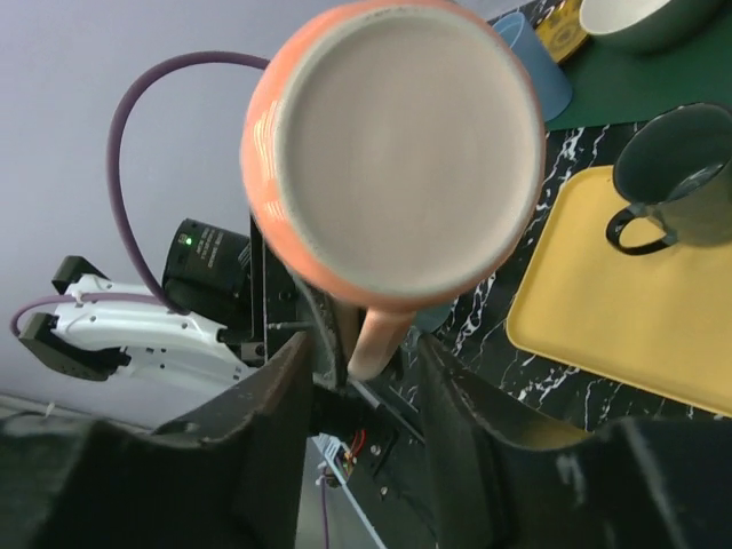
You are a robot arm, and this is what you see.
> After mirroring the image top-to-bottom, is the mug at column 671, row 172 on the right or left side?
right
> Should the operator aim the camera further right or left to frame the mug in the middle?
right
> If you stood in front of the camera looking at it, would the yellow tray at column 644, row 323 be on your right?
no
